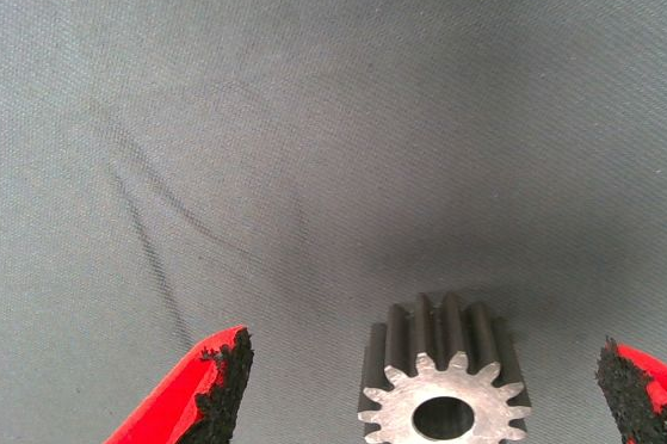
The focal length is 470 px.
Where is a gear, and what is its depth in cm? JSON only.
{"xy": [443, 384], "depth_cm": 11.1}
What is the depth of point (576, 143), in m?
0.110
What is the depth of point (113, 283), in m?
0.133
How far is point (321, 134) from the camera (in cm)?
11.1
